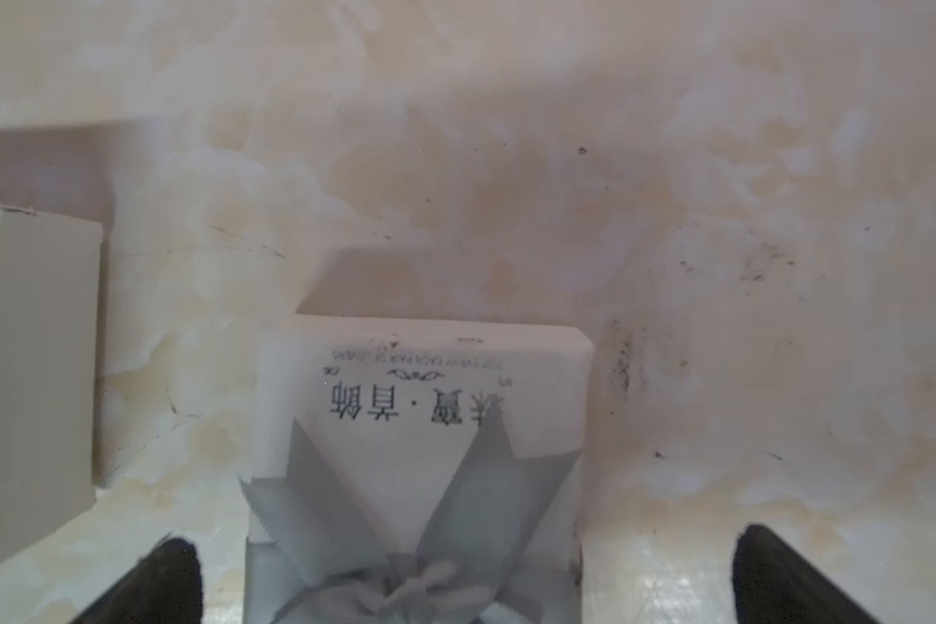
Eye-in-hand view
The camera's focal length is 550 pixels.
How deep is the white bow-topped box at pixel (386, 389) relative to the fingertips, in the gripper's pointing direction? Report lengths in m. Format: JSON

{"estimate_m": 0.032}

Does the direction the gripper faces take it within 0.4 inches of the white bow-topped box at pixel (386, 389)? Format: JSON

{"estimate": false}

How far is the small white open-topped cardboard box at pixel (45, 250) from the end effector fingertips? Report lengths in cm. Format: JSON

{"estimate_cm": 12.0}

